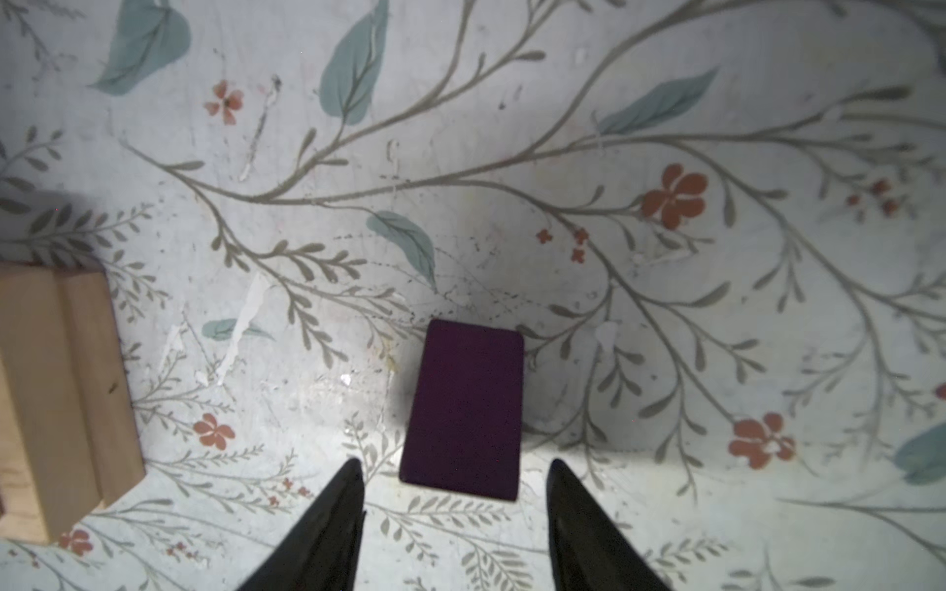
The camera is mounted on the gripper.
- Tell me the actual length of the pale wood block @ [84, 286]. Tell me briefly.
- The actual length of the pale wood block @ [84, 286] is close to 75 millimeters.
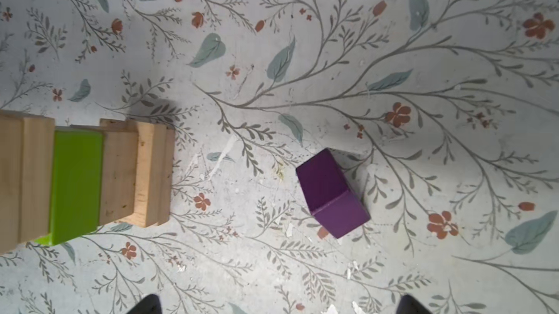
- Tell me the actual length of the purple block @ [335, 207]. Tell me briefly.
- The actual length of the purple block @ [335, 207] is close to 56 millimeters.
